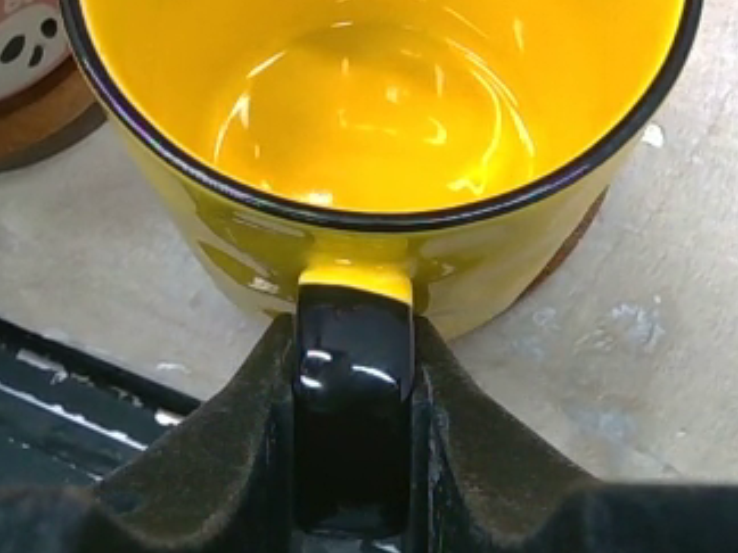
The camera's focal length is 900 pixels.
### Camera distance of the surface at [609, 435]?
8.0in

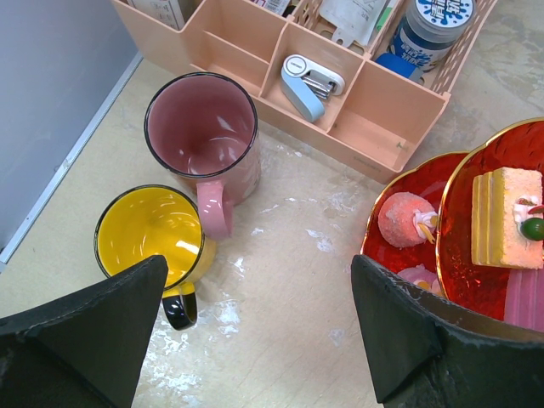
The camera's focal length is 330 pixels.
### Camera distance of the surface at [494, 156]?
8.4in

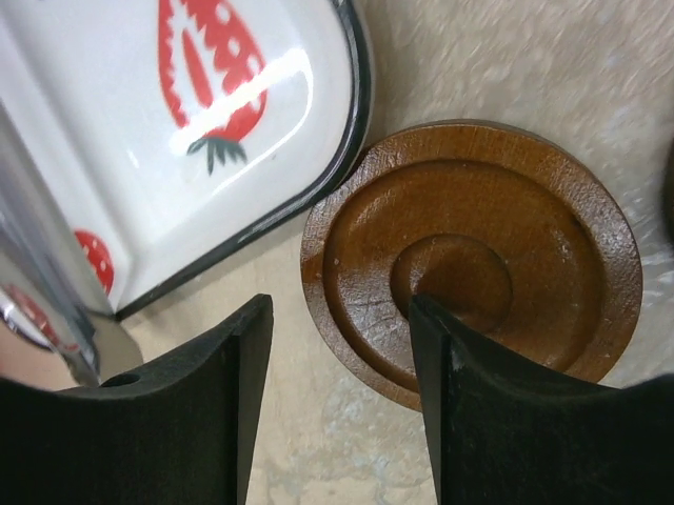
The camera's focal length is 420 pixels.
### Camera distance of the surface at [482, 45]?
4.6in

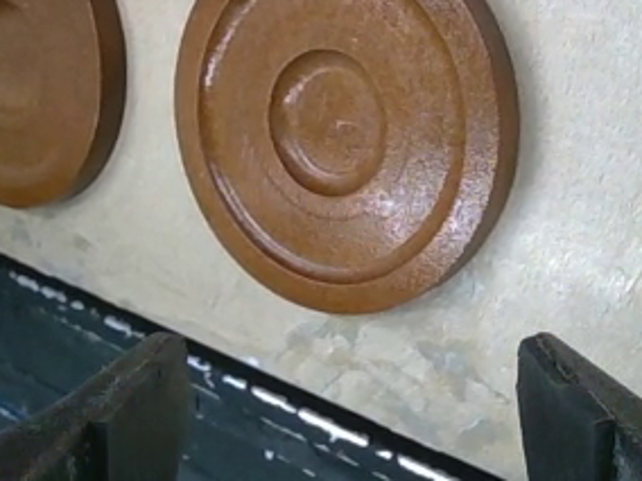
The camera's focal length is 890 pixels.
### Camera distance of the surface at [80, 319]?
13.3in

